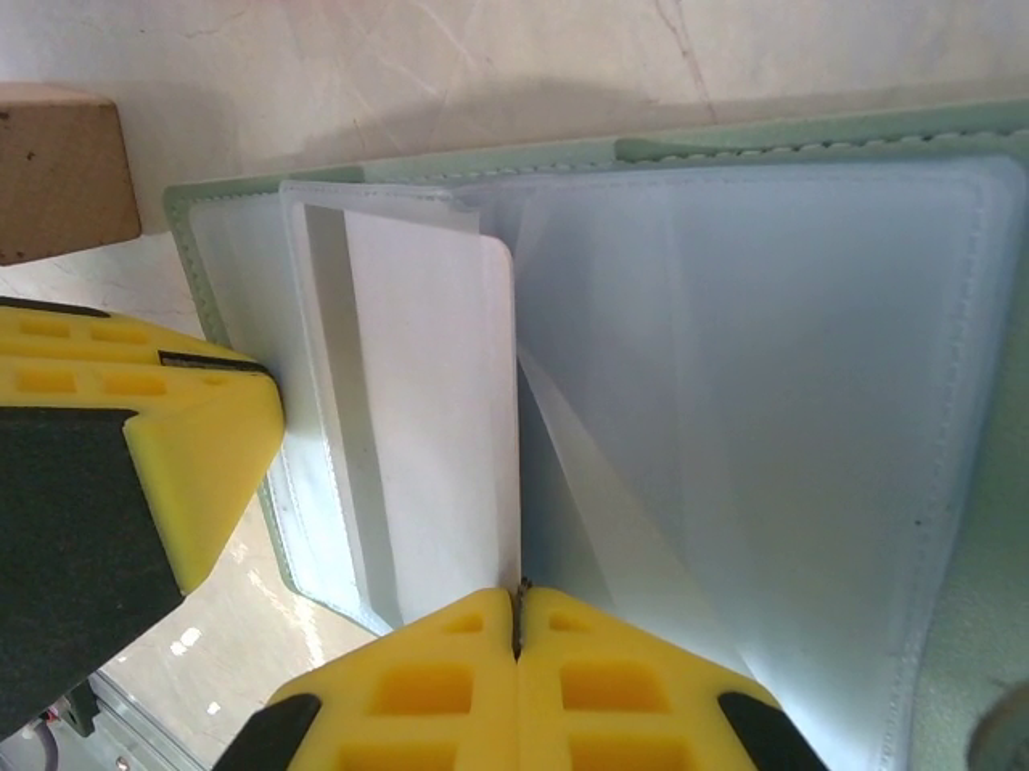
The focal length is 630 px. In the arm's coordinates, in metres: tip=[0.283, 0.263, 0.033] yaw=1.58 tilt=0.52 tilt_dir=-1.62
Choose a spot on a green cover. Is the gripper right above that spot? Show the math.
Green cover: at (976, 651)
Where the gripper would land: (577, 545)
Offset right in the image ≈ 0.055 m
Offset up in the image ≈ 0.008 m (measured parallel to the ground, though from here the point appears below the landing spot)
Image right, in the arm's axes = (cos(yaw), sin(yaw)) = (cos(1.58), sin(1.58)) = (-0.009, 1.000)
Image up, in the arm's axes = (-sin(yaw), cos(yaw)) = (-1.000, -0.009)
Move = offset right × image right + offset up × image up = 0.055 × (-0.009, 1.000) + 0.008 × (-1.000, -0.009) = (-0.008, 0.055) m
New position = tip + move = (0.283, 0.263) + (-0.008, 0.055) = (0.275, 0.318) m
Length of the move = √((-0.008)² + 0.055²) = 0.056 m
Lined up (within 0.02 m)? 0.056 ≥ 0.02, so no
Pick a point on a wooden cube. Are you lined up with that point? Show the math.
Wooden cube: at (66, 183)
Where the gripper would land: (577, 545)
Offset right in the image ≈ -0.111 m
Offset up in the image ≈ 0.057 m
Image right, in the arm's axes = (cos(yaw), sin(yaw)) = (cos(1.58), sin(1.58)) = (-0.009, 1.000)
Image up, in the arm's axes = (-sin(yaw), cos(yaw)) = (-1.000, -0.009)
Move = offset right × image right + offset up × image up = -0.111 × (-0.009, 1.000) + 0.057 × (-1.000, -0.009) = (-0.056, -0.112) m
New position = tip + move = (0.283, 0.263) + (-0.056, -0.112) = (0.227, 0.151) m
Length of the move = √((-0.056)² + (-0.112)²) = 0.125 m
Lined up (within 0.02 m)? 0.125 ≥ 0.02, so no
